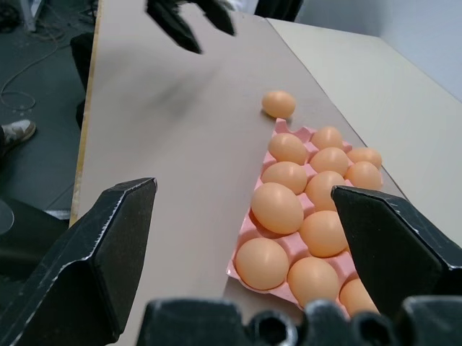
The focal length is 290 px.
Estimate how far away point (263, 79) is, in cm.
49.2
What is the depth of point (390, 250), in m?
0.071
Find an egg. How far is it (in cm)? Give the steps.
Location: (276, 207)
Endpoints: (257, 188), (297, 228)
Size in pixels = √((297 − 257)² + (228 − 188)²) = 57 px
Actual size ≈ 4.9 cm
Depth = focal length × actual size ÷ size in pixels = 290 × 4.9 ÷ 57 = 24.9 cm
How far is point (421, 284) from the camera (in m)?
0.062
